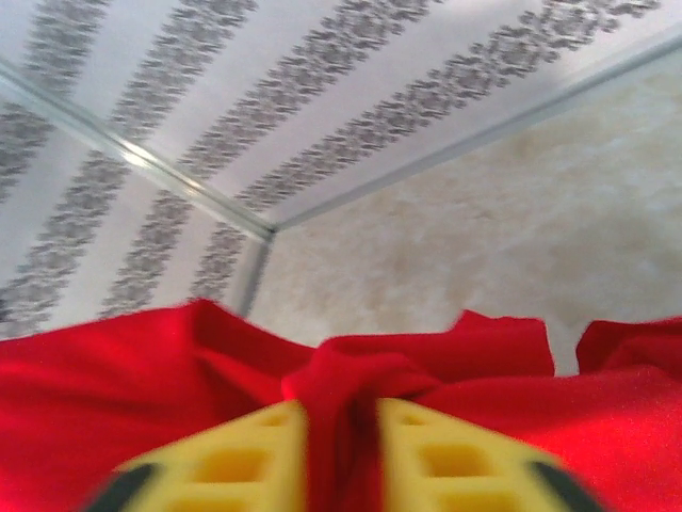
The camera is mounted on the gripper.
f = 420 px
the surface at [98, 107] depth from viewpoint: 73 cm
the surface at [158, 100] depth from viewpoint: 68 cm
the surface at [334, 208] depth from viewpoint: 77 cm
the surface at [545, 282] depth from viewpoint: 40 cm
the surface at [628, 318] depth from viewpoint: 33 cm
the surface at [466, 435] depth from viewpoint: 7 cm
